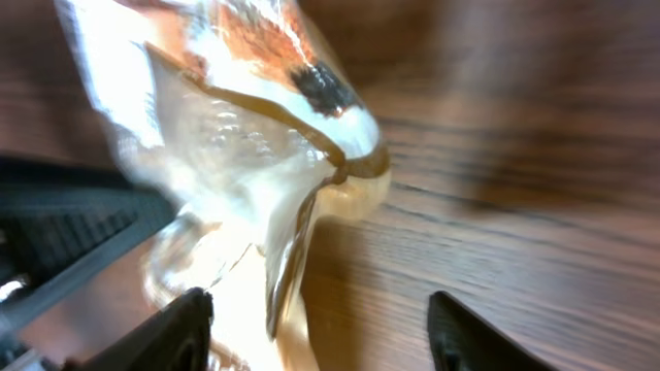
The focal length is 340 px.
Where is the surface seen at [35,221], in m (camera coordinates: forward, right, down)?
(0.120, -0.106, 0.014)

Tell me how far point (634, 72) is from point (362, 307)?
0.399ft

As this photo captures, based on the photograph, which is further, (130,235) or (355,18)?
(130,235)

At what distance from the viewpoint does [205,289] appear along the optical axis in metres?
0.144

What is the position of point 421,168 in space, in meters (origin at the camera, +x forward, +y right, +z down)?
(0.109, 0.031, -0.005)

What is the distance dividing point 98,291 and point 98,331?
0.269 feet

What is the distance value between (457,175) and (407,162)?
16 millimetres

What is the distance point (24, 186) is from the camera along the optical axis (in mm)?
115

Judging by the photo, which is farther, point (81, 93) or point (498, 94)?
point (81, 93)

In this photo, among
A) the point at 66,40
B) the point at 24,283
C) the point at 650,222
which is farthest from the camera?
the point at 66,40

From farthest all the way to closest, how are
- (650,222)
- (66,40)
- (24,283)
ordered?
(66,40)
(24,283)
(650,222)

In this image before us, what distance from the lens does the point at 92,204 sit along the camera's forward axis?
5.07 inches

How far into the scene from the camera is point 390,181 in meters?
0.116

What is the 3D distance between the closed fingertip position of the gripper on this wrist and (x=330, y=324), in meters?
0.077

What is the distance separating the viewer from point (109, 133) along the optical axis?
17.7 centimetres

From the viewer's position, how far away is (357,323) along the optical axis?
15.5 cm

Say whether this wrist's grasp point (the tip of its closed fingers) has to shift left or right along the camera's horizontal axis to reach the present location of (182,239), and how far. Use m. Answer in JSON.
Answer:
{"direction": "left", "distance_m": 0.063}

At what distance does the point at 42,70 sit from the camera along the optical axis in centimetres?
18.0

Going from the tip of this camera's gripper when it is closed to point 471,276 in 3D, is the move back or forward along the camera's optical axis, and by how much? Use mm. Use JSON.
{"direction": "forward", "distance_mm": 22}

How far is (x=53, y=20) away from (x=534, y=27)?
0.660 feet

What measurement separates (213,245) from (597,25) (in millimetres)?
140

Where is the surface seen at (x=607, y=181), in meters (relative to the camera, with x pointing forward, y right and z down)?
(0.087, 0.074, -0.001)

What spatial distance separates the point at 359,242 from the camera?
0.438 feet

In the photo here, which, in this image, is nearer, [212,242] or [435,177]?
[435,177]

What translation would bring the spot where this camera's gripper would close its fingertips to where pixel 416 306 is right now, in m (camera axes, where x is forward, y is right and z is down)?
(0.040, 0.036, 0.015)

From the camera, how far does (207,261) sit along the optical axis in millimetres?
141

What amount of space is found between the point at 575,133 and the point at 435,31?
4.5 cm
